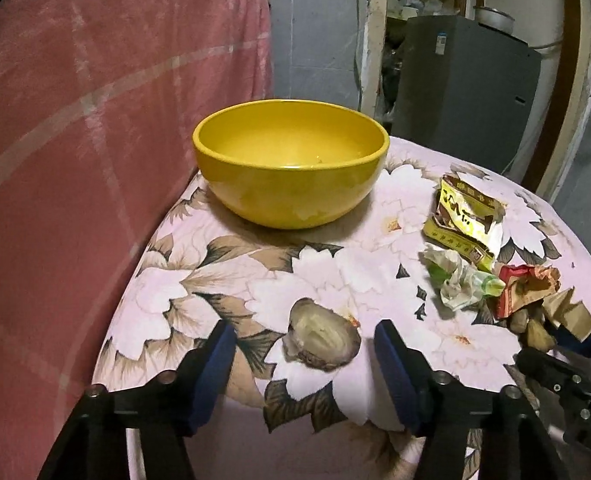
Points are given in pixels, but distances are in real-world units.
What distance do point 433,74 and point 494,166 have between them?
19.50 inches

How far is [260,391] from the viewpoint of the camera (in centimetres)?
10.1

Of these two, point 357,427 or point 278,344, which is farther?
point 278,344

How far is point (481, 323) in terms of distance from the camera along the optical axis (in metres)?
0.14

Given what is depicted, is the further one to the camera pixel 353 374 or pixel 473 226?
pixel 473 226

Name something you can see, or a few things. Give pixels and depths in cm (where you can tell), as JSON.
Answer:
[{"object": "flowered tablecloth", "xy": [222, 268], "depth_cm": 14.9}, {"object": "yellow bowl", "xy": [289, 160]}, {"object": "lone brown peel", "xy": [322, 340], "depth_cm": 11.0}]

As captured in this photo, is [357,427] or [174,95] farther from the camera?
[174,95]

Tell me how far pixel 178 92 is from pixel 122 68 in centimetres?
7.4

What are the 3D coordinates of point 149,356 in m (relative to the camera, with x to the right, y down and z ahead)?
(-0.070, 0.054, 0.103)

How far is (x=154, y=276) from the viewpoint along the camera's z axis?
137 mm

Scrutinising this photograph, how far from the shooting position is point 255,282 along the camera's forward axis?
0.482 ft

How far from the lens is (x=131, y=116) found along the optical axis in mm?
123

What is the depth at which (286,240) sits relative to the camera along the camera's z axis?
178 mm

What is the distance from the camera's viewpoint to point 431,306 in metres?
0.14

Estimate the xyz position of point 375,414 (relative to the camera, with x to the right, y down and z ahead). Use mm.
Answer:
(35, 76, 94)

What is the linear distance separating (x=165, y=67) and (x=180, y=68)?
0.079ft

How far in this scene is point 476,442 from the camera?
7.4 centimetres

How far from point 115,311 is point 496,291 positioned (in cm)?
23.7
